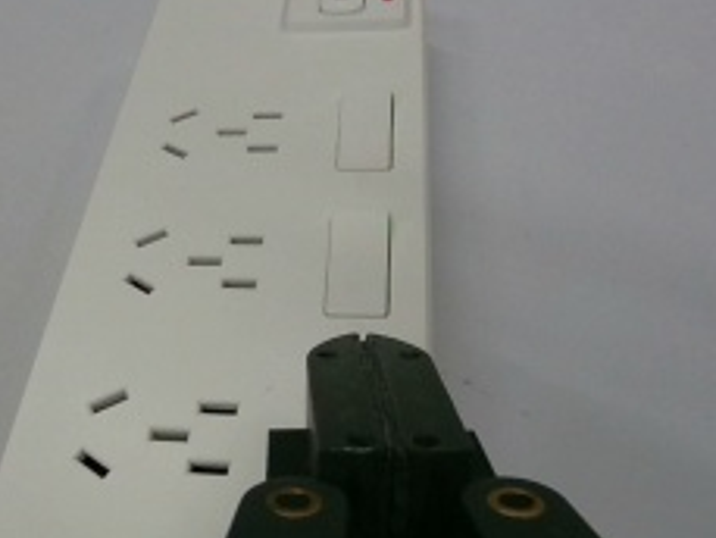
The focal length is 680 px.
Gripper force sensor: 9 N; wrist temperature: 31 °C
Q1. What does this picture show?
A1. A black gripper is positioned over a white power strip with sockets and switches, lying on a plain pale grey surface.

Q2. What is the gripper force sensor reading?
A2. 9 N

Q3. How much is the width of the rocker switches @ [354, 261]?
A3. 1.4 centimeters.

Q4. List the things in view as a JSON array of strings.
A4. ["power strip", "sockets", "switches", "gripper", "grey surface"]

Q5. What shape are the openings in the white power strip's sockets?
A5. Narrow straight slots

